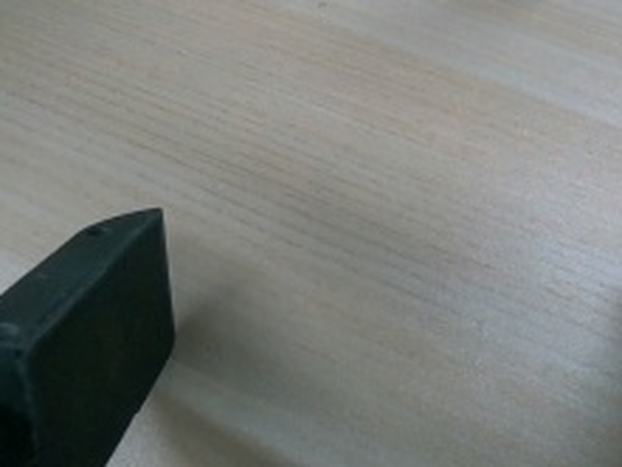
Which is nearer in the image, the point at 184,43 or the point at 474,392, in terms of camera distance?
the point at 474,392

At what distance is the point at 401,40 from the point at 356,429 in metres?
0.112

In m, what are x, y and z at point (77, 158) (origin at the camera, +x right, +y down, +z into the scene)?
(-0.062, -0.020, 0.169)

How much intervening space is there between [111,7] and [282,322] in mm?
120

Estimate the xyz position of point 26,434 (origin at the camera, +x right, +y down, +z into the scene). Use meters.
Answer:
(-0.030, 0.021, 0.069)

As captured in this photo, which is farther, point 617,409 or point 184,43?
point 184,43

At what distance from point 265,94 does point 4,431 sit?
123 millimetres

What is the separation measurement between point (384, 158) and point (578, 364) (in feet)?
0.228

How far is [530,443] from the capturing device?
126 mm

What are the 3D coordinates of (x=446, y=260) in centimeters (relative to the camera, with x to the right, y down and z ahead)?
(3.3, 0.6, 14.6)

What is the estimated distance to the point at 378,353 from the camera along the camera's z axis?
5.42 inches

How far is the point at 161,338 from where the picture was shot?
102 mm

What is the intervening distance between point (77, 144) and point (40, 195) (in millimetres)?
17

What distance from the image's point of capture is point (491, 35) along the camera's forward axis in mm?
179

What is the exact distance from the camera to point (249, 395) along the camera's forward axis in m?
0.136

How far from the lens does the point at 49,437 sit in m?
0.071

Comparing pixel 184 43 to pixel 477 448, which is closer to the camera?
pixel 477 448

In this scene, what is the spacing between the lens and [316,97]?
0.173 metres

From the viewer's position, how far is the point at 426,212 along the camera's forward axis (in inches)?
6.02

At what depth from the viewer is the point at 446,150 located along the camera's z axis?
161 mm

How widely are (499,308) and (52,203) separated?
0.115m
